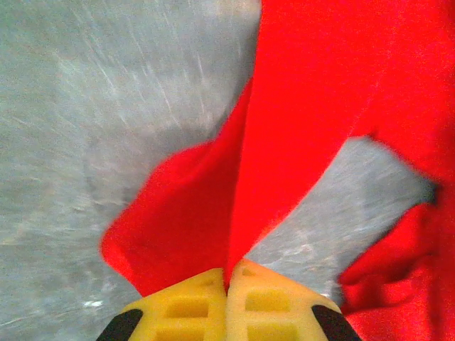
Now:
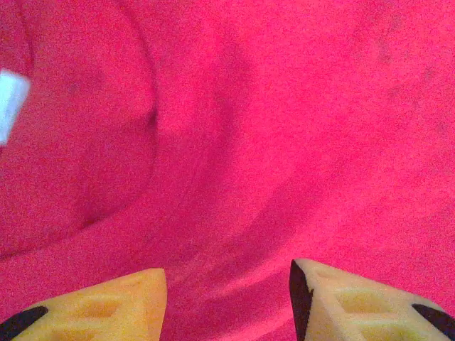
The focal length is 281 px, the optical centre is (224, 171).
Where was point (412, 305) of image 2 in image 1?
on the gripper
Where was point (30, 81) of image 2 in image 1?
out of view
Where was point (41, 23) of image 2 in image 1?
out of view
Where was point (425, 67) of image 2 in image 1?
out of view
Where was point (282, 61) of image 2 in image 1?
out of view
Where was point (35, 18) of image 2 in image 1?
out of view
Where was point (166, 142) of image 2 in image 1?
out of view
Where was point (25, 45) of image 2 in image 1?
out of view
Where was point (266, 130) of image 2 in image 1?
out of view
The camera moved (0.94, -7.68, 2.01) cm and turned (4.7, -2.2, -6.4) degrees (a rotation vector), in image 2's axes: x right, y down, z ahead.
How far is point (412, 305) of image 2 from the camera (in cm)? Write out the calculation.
Same point in image 1: it moves with the camera, so can't triangulate
Depth by eye ≈ 6.3 cm
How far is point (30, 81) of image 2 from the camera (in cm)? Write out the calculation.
Same point in image 1: out of view, so can't triangulate
Depth by eye ≈ 11.2 cm
